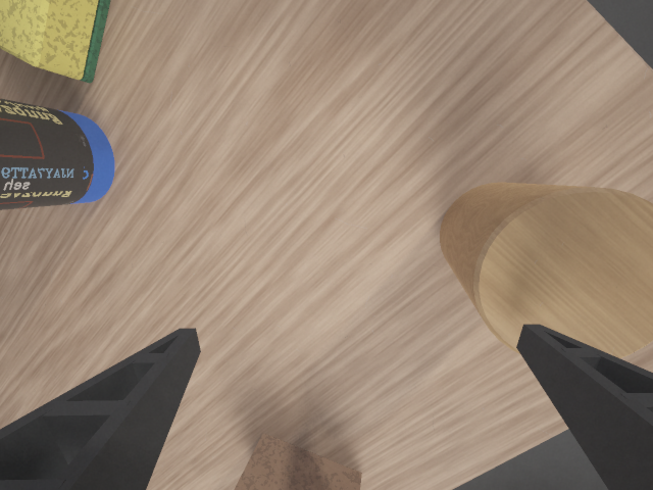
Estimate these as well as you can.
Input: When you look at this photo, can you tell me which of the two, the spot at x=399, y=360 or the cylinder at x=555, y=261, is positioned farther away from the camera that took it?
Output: spot at x=399, y=360
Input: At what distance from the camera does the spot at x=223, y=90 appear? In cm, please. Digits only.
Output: 17.7
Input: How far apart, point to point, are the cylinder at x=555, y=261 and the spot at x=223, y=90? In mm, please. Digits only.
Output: 179
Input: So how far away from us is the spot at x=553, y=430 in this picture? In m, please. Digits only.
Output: 0.178
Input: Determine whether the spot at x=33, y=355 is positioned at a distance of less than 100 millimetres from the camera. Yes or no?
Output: No.
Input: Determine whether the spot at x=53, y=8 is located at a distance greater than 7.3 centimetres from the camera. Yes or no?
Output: Yes.
